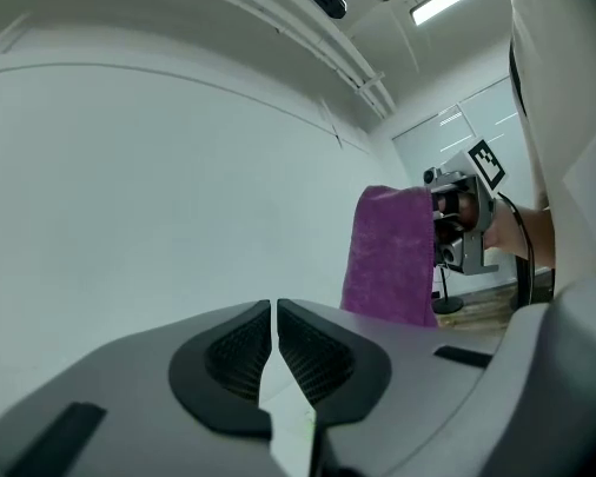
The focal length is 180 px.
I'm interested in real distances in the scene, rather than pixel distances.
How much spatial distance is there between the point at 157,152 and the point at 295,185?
64.4 cm

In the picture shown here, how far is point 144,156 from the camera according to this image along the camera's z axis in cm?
40.5

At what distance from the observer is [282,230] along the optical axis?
0.76 metres

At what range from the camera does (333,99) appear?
6.211 ft

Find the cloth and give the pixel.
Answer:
(390, 253)

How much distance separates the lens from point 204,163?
0.56 meters

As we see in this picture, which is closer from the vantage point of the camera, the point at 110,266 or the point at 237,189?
the point at 110,266

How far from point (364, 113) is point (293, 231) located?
9.242ft

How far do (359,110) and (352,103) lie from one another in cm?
17.7

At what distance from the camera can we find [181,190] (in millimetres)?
490

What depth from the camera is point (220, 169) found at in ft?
1.99

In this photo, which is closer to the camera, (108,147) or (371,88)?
(108,147)

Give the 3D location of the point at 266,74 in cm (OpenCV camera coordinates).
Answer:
(-19.9, -127.0, 102.9)

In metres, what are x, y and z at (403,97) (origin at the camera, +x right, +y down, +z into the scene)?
(1.668, -2.020, 2.024)

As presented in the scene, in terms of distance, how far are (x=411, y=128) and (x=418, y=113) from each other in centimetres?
25.5

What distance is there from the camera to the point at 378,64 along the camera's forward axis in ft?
6.31

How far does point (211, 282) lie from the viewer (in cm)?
50.8
